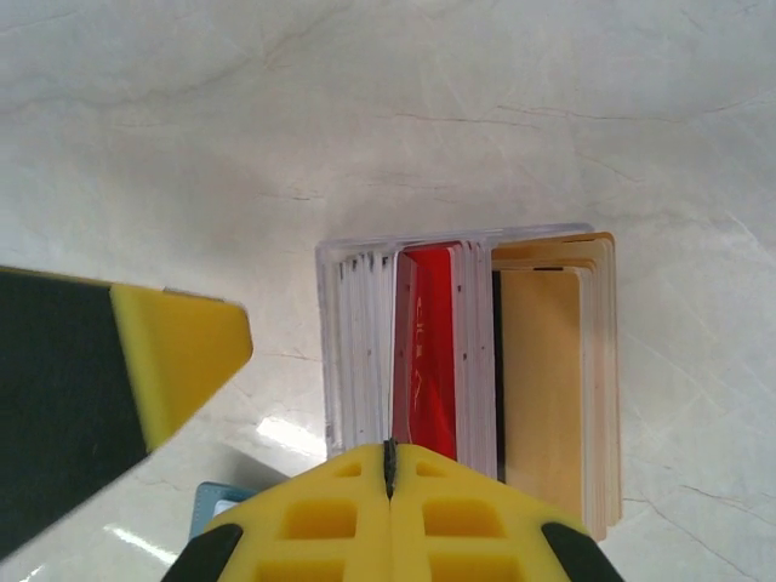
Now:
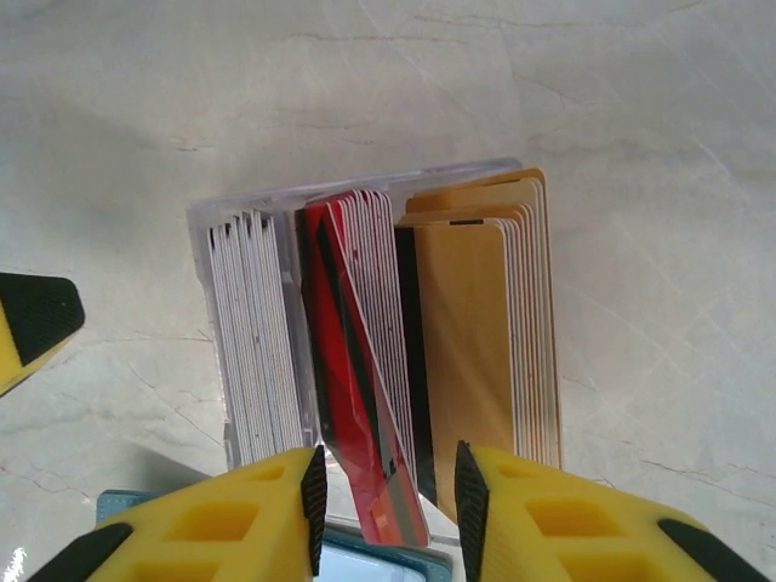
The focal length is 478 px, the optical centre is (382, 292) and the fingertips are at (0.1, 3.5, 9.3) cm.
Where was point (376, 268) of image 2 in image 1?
[475, 300]
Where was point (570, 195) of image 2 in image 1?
[622, 253]
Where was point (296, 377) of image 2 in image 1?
[397, 386]
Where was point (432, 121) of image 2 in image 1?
[507, 188]
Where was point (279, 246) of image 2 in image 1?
[396, 280]
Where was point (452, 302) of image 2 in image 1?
[533, 332]
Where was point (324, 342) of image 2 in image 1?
[423, 358]
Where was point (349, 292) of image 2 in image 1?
[450, 319]
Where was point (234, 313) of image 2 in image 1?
[353, 330]
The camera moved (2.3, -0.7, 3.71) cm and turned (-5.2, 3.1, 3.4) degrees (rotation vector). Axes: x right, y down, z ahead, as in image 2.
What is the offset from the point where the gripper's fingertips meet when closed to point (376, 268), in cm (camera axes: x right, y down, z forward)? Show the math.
In image 1: (475, 300)
Lens distortion: small
Without the rotation = (475, 300) rotated by (5.2, -3.1, -3.4) degrees = (448, 252)
Parallax in x = 448 - 376 = 72 px
Pixels from centre = 448 - 382 = 66 px
Depth = (focal length · move right - pixels from centre · move ahead) / parallax = (478 · 2.3 - 66 · 3.71) / 72 = (1099.4 - 244.86) / 72 = 854.54 / 72 = 11.9 cm
Right of the camera = (x - centre x) · depth / focal length = (376 - 382) · 11.9 / 478 = -0.1 cm
Down from the camera = (y - centre y) · depth / focal length = (268 - 292) · 11.9 / 478 = -0.6 cm
From the fingertips = (right, down, depth) - fingertips = (-0.1, -0.6, 11.9) - (0.1, 3.5, 9.3) = (-0.2, -4.1, 2.6) cm
Between the fingers? no
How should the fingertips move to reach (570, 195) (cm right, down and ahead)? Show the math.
In image 1: (622, 253)
Lens distortion: small, but there's too little parallax to triangulate reliably
Depth ≈ 16.5 cm
Right of the camera = (x - centre x) · depth / focal length = (570 - 382) · 16.5 / 478 = 6.5 cm
Down from the camera = (y - centre y) · depth / focal length = (195 - 292) · 16.5 / 478 = -3.3 cm
From the fingertips = (right, down, depth) - fingertips = (6.5, -3.3, 16.5) - (0.1, 3.5, 9.3) = (6.4, -6.8, 7.2) cm
Between the fingers? no
